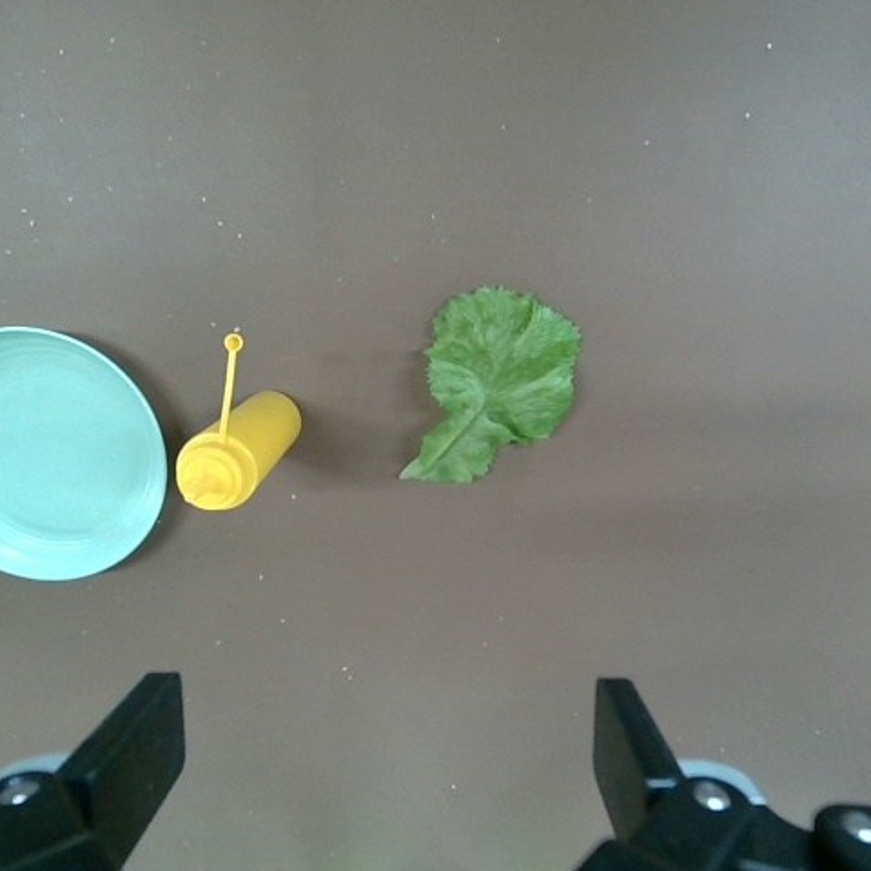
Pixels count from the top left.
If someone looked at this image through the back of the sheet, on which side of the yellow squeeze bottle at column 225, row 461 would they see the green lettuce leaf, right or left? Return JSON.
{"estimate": "left"}
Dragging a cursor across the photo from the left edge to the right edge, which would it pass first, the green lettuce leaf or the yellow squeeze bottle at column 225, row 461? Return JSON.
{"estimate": "the yellow squeeze bottle"}
